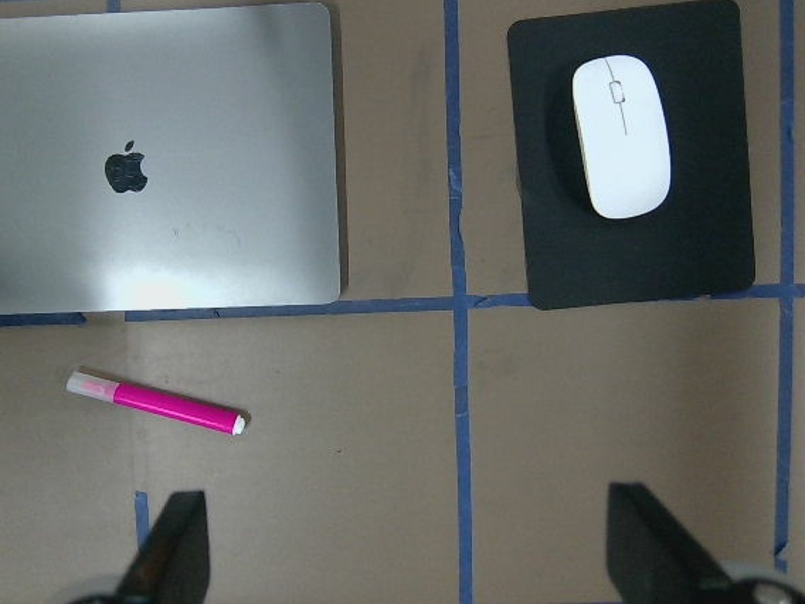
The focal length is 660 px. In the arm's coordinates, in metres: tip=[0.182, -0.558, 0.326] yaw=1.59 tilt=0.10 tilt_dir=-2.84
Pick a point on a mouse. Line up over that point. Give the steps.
Mouse: at (621, 121)
Where the gripper would land: (385, 335)
Error right in the picture ≈ 0.164 m
Error up in the picture ≈ 0.148 m
Picture right, in the arm's axes = (cos(yaw), sin(yaw)) = (cos(1.59), sin(1.59)) = (-0.019, 1.000)
Picture up, in the arm's axes = (-sin(yaw), cos(yaw)) = (-1.000, -0.019)
Move = error right × picture right + error up × picture up = 0.164 × (-0.019, 1.000) + 0.148 × (-1.000, -0.019) = (-0.151, 0.161) m
Target = tip + move = (0.182, -0.558) + (-0.151, 0.161) = (0.031, -0.397) m
Length of the move = √((-0.151)² + 0.161²) = 0.221 m
Lined up to begin with (within 0.02 m)? 0.221 ≥ 0.02, so no
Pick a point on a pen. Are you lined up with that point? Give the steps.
Pen: at (135, 397)
Where the gripper would land: (385, 335)
Error right in the picture ≈ -0.187 m
Error up in the picture ≈ -0.042 m
Picture right, in the arm's axes = (cos(yaw), sin(yaw)) = (cos(1.59), sin(1.59)) = (-0.019, 1.000)
Picture up, in the arm's axes = (-sin(yaw), cos(yaw)) = (-1.000, -0.019)
Move = error right × picture right + error up × picture up = -0.187 × (-0.019, 1.000) + (-0.042) × (-1.000, -0.019) = (0.046, -0.186) m
Target = tip + move = (0.182, -0.558) + (0.046, -0.186) = (0.228, -0.744) m
Length of the move = √(0.046² + (-0.186)²) = 0.192 m
Lined up (within 0.02 m)? 0.192 ≥ 0.02, so no
